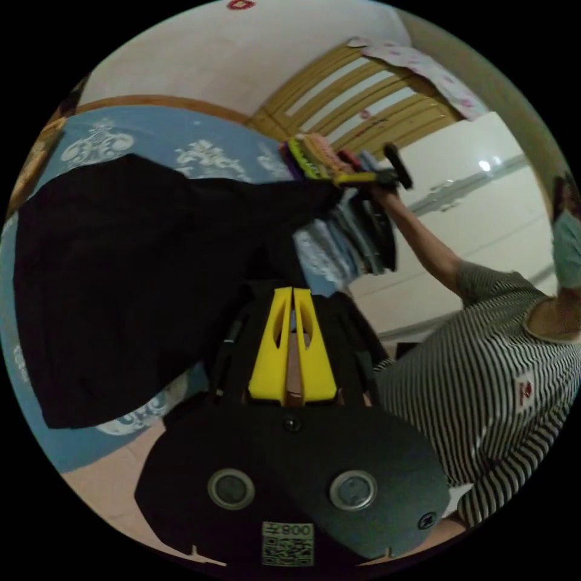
[request] For this photo, is the spot at pixel 261,158 or the spot at pixel 186,163 closer to the camera?
[reply] The closer one is the spot at pixel 186,163.
[request] Please tell me whether the spot at pixel 423,331 or the spot at pixel 336,223 is farther from the camera.
[reply] The spot at pixel 423,331 is more distant.
[request] Would you say the spot at pixel 367,204 lies more than 210 cm from where the camera is? Reply YES or NO.
[reply] NO.
[request] What is the distance between the spot at pixel 186,163 and the spot at pixel 367,204, measured point to point in centimetres?
[reply] About 95.7 cm.
[request] Estimate depth: the spot at pixel 420,315. (in centimetres)
[reply] The depth is 246.3 cm.
[request] How far off is the spot at pixel 390,338 from whoever took this picture in centimetres?
[reply] About 312.3 cm.
[request] What's the spatial distance between the spot at pixel 336,223 and the spot at pixel 261,158 in centimetres?
[reply] Best guess: 64.3 cm.
